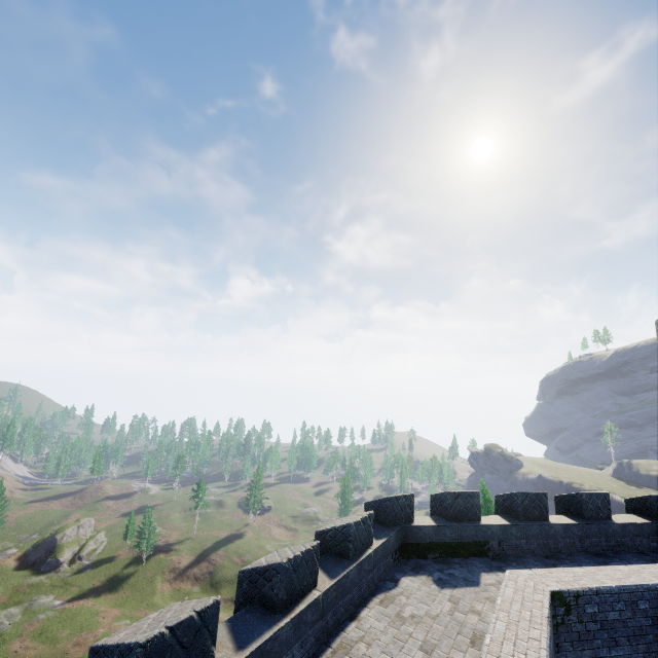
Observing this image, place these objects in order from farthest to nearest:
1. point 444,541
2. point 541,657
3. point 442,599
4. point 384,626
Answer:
1. point 444,541
2. point 442,599
3. point 384,626
4. point 541,657

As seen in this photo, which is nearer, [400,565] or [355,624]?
[355,624]

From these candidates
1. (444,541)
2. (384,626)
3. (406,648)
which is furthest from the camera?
(444,541)

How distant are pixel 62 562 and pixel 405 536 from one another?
7734cm

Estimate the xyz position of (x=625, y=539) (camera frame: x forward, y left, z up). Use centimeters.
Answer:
(1304, -1176, -833)

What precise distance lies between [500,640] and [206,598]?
5.43 metres

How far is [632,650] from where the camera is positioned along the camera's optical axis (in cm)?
807

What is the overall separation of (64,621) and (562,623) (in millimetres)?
66657

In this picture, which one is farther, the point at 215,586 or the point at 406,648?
the point at 215,586

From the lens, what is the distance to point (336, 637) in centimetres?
735

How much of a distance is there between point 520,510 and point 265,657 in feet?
36.3

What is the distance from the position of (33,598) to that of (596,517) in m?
76.1

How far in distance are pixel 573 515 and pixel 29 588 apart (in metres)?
78.1

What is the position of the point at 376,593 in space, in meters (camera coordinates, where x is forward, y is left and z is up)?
(9.13, -1.33, -7.35)

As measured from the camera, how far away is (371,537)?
975cm

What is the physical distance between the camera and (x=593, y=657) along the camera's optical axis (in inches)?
309

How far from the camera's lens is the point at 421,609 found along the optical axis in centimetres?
858

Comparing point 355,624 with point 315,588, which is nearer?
point 315,588

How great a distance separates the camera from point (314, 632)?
6918 mm

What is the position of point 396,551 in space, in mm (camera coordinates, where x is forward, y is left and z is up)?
(10852, -2221, -7342)

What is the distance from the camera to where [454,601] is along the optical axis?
29.6 feet

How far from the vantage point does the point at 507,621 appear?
668 cm

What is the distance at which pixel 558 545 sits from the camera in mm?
12430
